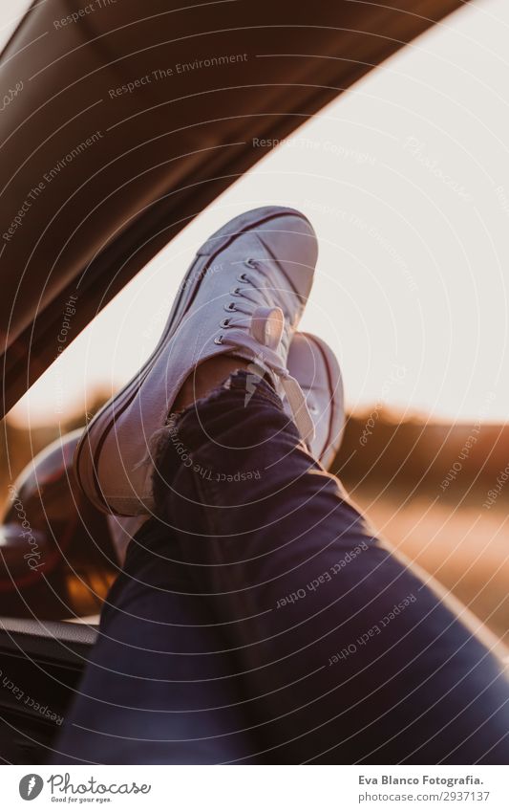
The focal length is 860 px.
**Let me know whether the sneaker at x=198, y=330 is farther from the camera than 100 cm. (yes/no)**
No.

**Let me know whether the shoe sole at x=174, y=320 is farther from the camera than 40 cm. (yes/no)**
Yes.

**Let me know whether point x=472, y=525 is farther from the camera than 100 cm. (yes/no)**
No.

